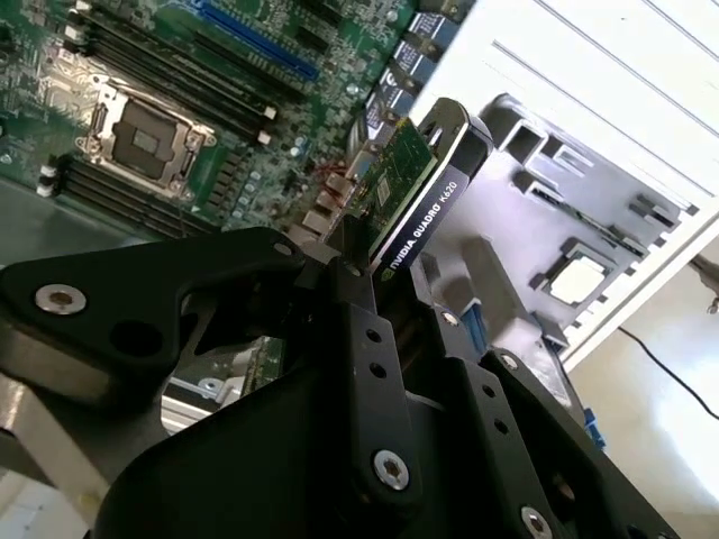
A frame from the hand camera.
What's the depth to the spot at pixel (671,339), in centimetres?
approx. 163.9 cm

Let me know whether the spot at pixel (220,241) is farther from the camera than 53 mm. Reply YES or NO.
YES

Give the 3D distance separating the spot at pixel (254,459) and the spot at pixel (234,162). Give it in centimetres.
approx. 33.8 cm

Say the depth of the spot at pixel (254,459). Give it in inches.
approx. 2.5 in

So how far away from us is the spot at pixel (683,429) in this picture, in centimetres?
approx. 189.8 cm

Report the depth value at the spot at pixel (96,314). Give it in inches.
approx. 2.6 in

